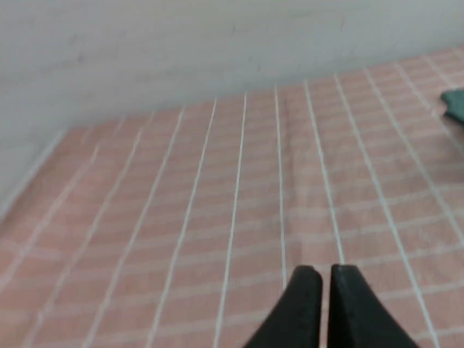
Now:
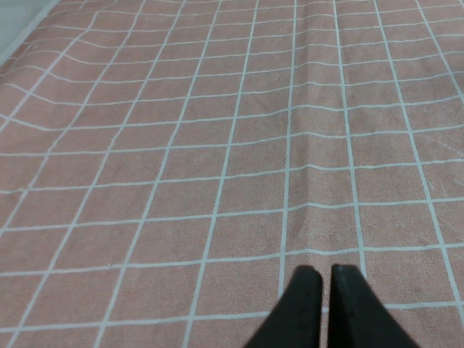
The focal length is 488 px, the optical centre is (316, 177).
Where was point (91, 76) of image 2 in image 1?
[97, 204]
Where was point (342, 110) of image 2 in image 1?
[330, 213]
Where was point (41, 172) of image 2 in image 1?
[56, 302]
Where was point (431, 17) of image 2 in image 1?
[399, 119]
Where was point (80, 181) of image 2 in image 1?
[92, 306]
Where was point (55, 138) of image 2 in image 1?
[67, 266]
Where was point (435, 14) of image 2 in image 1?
[402, 115]
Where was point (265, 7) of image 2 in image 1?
[250, 124]
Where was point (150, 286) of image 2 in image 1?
out of view
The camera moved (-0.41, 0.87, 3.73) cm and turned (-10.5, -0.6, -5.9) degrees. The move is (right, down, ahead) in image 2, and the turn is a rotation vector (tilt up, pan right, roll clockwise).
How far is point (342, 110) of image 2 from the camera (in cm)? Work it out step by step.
Same point in image 1: (330, 213)
Lens distortion: small
Without the rotation = (330, 213) rotated by (10.5, 0.6, 5.9) degrees = (336, 125)
Disparity in y = 125 - 110 = 15 px
Pixels from centre = 125 - 177 = -52 px
Depth = (focal length · move down - pixels from centre · move ahead) / disparity = (488 · 0.87 - (-52) · 3.73) / 15 = (424.56 - (-193.96)) / 15 = 618.52 / 15 = 41.2 cm
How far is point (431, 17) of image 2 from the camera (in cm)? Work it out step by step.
Same point in image 1: (399, 119)
Lens distortion: small
Without the rotation = (399, 119) rotated by (10.5, 0.6, 5.9) degrees = (418, 35)
Disparity in y = 35 - 17 = 18 px
Pixels from centre = 35 - 177 = -142 px
Depth = (focal length · move down - pixels from centre · move ahead) / disparity = (488 · 0.87 - (-142) · 3.73) / 18 = (424.56 - (-529.66)) / 18 = 954.22 / 18 = 53.0 cm
